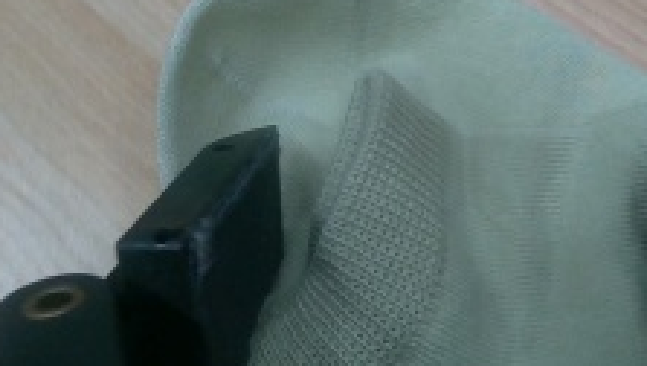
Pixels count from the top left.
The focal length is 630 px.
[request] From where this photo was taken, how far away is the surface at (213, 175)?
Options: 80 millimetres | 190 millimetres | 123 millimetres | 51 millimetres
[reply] 80 millimetres
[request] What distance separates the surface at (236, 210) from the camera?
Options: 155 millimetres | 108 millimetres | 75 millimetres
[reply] 75 millimetres
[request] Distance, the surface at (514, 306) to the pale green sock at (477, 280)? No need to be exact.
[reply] 6 millimetres.
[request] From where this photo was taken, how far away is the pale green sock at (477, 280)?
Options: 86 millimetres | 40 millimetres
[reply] 86 millimetres
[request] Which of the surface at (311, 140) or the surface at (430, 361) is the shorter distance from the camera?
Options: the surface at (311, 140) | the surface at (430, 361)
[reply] the surface at (430, 361)
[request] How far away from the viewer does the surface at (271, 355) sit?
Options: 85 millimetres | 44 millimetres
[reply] 85 millimetres
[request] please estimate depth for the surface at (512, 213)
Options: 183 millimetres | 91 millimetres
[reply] 91 millimetres
